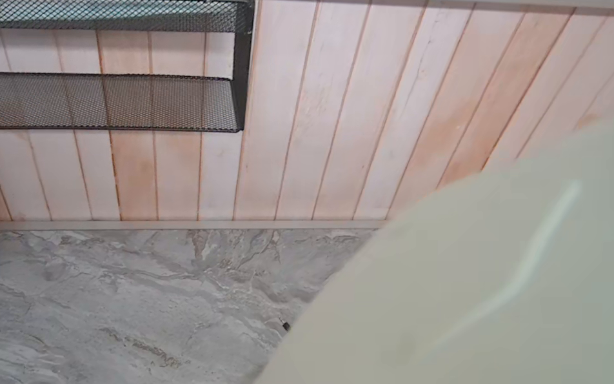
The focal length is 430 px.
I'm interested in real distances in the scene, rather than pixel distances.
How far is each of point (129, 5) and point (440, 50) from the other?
439 mm

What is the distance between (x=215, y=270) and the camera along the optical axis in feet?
2.18

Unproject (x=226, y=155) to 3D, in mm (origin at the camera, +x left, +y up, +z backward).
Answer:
(135, 51, -696)

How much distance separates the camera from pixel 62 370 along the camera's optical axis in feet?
1.63

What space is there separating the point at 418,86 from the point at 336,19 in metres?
0.17

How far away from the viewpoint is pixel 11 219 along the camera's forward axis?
2.166 ft

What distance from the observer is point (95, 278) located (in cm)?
60.3

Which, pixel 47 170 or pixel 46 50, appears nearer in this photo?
pixel 46 50

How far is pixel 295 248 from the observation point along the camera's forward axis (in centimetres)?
73.4

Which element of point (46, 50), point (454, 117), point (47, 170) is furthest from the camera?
point (454, 117)

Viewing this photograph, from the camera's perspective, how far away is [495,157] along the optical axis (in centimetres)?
83.0

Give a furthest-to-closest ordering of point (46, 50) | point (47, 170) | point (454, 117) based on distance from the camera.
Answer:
point (454, 117) > point (47, 170) > point (46, 50)

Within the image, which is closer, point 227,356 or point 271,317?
point 227,356

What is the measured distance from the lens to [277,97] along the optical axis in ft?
2.17

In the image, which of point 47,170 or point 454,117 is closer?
point 47,170

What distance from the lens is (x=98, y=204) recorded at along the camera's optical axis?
2.261ft

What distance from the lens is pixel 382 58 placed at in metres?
0.67

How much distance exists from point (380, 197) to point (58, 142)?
0.55 meters

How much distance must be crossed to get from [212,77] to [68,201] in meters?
0.33

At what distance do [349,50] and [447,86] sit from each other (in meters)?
0.17

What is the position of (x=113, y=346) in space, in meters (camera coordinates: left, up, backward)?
(0.265, -0.197, -0.536)

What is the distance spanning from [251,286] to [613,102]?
0.63 m

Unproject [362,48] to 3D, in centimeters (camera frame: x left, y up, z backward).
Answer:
(-6.6, 17.8, -64.8)
